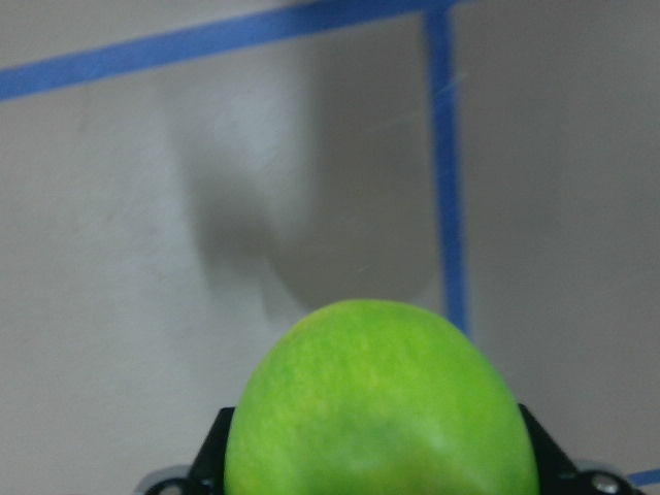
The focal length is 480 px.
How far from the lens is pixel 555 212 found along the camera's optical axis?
0.198 meters

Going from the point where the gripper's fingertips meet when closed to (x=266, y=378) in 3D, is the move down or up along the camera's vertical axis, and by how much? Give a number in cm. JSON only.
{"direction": "up", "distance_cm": 2.0}

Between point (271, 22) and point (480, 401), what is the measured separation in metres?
0.145

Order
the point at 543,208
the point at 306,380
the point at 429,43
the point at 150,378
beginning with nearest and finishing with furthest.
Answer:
the point at 306,380 → the point at 429,43 → the point at 543,208 → the point at 150,378

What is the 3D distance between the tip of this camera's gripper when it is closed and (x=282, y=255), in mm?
76

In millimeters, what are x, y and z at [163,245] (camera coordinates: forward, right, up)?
(198, -70, 1)

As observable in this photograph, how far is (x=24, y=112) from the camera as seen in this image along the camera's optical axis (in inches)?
7.07

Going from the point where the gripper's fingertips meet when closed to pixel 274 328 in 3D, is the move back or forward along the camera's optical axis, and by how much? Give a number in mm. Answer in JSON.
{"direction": "forward", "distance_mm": 51}

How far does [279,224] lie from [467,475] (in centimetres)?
11.7

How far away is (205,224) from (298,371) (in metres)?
0.085

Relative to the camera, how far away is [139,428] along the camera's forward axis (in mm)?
226

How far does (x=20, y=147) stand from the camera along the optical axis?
0.184m

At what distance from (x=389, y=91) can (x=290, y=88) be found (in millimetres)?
37

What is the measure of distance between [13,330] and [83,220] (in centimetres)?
6.2

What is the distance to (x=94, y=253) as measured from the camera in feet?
0.651

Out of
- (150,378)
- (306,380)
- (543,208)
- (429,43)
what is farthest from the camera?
(150,378)

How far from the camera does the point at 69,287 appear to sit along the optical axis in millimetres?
203

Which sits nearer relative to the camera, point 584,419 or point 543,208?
point 543,208

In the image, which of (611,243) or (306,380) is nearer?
(306,380)

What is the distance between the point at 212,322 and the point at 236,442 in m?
0.089

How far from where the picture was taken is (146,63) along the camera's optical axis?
0.176m

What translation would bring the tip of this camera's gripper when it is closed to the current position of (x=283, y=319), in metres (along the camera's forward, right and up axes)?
(0.050, -0.034, 0.027)

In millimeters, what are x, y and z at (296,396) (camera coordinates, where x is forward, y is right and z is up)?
(133, -10, -41)

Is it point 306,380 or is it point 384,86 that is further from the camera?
point 384,86

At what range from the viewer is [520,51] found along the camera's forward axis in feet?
0.584

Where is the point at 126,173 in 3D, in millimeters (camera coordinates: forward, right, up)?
(188, -81, 30)

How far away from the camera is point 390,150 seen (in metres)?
0.188
